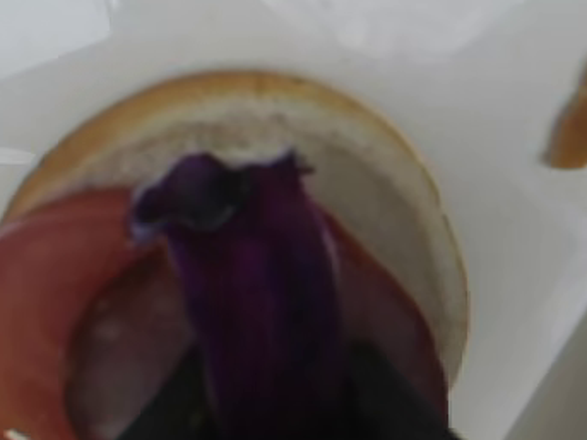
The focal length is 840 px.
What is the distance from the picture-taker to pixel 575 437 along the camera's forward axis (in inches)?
7.12

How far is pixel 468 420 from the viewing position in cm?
18.6

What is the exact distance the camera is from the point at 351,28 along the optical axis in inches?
5.84

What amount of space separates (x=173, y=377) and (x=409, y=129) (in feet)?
0.241

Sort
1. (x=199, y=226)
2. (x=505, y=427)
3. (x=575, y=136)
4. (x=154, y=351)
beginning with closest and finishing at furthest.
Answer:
1. (x=199, y=226)
2. (x=154, y=351)
3. (x=575, y=136)
4. (x=505, y=427)

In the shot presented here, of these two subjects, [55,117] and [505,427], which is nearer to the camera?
[55,117]

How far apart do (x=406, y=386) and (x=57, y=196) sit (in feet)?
0.227

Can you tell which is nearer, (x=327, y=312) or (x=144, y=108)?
(x=327, y=312)

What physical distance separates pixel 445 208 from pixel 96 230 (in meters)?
0.069

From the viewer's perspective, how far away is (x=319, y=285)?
0.103 meters

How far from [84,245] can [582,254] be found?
100 millimetres

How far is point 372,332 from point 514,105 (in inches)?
2.16

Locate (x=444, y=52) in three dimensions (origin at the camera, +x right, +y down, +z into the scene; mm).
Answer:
(27, -30, 152)

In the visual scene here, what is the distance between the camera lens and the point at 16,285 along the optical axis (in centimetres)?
13.6

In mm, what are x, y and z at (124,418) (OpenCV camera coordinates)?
(-27, 32, 135)

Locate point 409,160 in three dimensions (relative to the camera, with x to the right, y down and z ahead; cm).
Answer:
(2.1, -1.1, 14.9)

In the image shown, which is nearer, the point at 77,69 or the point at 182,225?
the point at 182,225

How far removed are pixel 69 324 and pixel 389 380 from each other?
0.198 feet

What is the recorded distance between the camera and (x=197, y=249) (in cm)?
10.1

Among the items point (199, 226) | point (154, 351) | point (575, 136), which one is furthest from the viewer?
point (575, 136)

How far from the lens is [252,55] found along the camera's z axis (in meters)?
0.148

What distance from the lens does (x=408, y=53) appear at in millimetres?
151

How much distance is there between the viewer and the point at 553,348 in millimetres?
181
